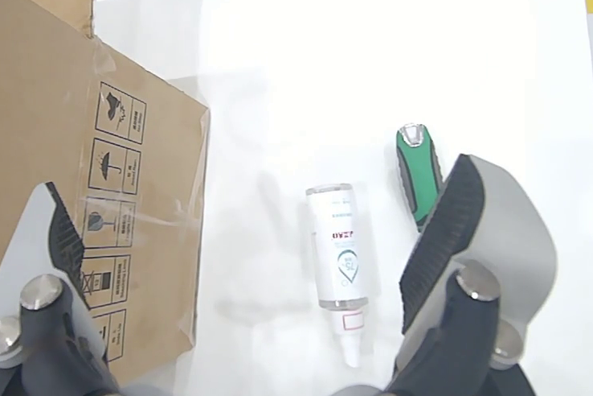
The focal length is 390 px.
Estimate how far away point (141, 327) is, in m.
0.29
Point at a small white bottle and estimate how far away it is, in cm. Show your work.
Location: (332, 204)
Endpoints: (328, 184), (351, 366)
Size in the image = sqrt((351 - 328)**2 + (366 - 184)**2) = 183 px
Physical size ~ 13.9 cm
Distance from the camera = focal length * physical size / size in the image = 390 * 13.9 / 183 = 29.6 cm
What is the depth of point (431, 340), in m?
0.07
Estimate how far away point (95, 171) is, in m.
0.25
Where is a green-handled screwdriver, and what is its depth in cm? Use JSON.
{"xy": [418, 159], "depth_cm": 29.6}
